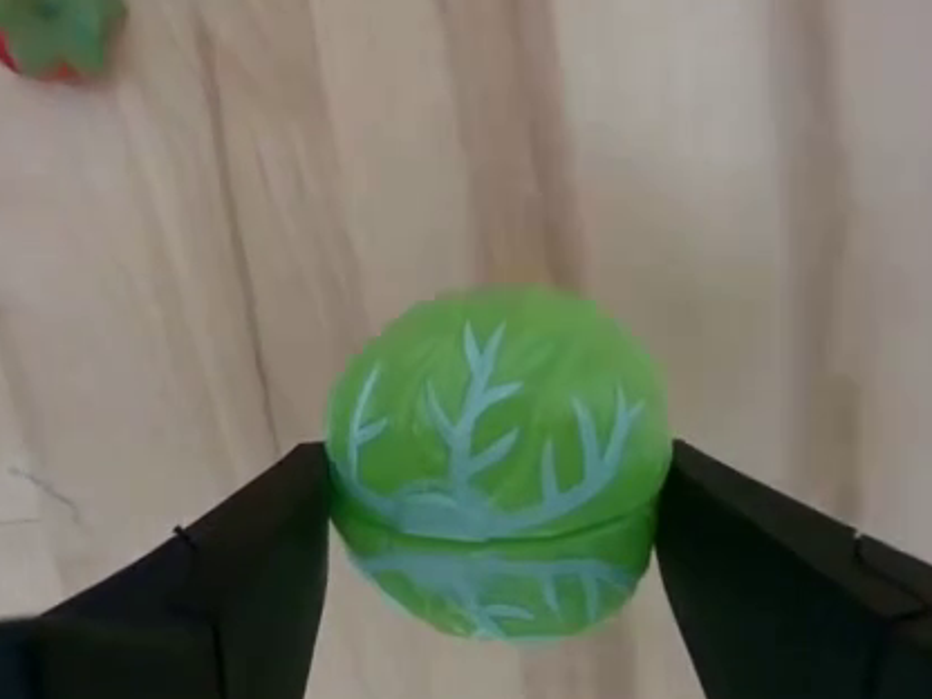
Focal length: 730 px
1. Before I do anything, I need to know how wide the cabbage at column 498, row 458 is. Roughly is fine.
4cm
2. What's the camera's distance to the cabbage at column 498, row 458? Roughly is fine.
9cm
